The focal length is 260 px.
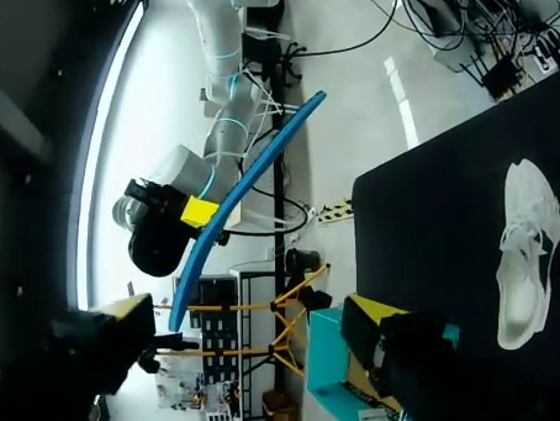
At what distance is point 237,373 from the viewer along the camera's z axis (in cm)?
247.5

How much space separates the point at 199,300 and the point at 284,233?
1382 mm

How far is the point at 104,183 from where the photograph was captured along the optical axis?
8.552ft

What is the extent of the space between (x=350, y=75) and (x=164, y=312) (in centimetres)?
309.3

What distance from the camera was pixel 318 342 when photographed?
2.307 feet

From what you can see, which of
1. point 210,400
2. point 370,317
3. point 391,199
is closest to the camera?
point 370,317

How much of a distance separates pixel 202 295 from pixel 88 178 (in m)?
1.859

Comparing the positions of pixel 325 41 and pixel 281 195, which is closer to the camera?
pixel 325 41

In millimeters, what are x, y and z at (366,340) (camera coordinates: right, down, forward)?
(32, 45, 80)

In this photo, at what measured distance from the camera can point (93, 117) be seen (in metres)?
2.383

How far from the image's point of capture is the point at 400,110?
1.518 meters

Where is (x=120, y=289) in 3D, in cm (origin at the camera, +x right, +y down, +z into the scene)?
(-182.5, 93.9, 250.1)

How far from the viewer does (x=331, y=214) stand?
237.9cm

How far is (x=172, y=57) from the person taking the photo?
318.5cm

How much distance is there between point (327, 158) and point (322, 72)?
38.30 inches

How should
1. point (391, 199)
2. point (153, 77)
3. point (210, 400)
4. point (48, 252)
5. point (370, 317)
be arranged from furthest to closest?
1. point (153, 77)
2. point (210, 400)
3. point (48, 252)
4. point (391, 199)
5. point (370, 317)

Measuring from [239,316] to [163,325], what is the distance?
915 mm

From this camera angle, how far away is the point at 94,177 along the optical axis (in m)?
2.526

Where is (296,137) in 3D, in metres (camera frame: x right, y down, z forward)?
(0.219, -0.895, 3.125)

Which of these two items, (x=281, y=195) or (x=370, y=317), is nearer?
(x=370, y=317)

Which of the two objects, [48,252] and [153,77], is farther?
[153,77]

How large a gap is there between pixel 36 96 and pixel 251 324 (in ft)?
13.072

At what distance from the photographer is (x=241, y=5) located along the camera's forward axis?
368mm
